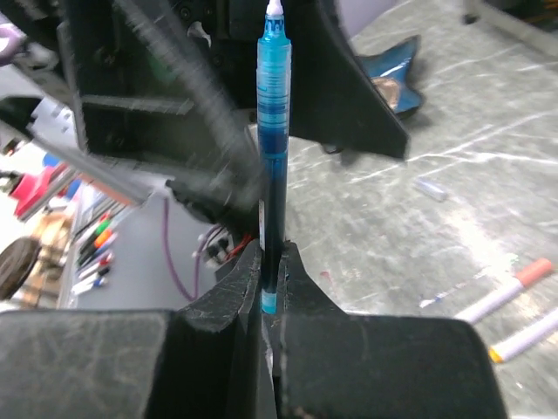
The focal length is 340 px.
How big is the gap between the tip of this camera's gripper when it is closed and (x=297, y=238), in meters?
0.339

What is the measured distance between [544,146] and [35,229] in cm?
260.4

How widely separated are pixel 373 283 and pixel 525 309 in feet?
0.472

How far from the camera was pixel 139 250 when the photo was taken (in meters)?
0.702

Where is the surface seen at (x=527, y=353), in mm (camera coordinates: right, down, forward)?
(203, 122, 285)

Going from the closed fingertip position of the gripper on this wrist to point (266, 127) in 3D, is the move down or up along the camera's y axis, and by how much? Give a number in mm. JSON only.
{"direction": "up", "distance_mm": 46}

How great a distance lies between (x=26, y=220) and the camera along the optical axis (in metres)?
1.234

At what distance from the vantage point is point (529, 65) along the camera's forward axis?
0.416 meters

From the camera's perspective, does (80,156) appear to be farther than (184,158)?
Yes

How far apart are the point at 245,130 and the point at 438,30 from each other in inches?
22.10

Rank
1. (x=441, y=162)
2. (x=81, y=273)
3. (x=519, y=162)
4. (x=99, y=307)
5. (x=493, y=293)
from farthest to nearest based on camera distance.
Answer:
1. (x=81, y=273)
2. (x=99, y=307)
3. (x=441, y=162)
4. (x=519, y=162)
5. (x=493, y=293)

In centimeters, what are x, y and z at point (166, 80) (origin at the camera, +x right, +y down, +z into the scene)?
(-4.0, -4.2, 11.4)

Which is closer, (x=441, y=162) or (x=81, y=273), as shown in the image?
(x=441, y=162)

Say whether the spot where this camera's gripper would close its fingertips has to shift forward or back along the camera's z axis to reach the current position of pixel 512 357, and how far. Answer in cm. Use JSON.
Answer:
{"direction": "forward", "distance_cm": 13.9}

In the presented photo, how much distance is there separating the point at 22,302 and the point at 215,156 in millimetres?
2164

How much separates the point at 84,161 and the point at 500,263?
0.728 m

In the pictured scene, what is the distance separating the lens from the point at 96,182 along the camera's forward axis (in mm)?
735

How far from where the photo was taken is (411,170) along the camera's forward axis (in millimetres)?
436

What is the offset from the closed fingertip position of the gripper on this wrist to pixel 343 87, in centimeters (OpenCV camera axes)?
(3.5, -8.0, 2.5)

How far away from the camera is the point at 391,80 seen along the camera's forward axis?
51.9 centimetres

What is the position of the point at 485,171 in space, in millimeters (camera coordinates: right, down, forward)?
(224, -41, 382)

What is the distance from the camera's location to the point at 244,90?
19.7 cm

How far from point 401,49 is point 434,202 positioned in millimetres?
252

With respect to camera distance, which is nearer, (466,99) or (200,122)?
(200,122)

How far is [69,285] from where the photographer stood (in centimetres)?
77.7

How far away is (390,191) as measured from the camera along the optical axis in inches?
17.25

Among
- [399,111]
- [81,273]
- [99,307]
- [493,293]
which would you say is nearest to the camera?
[493,293]
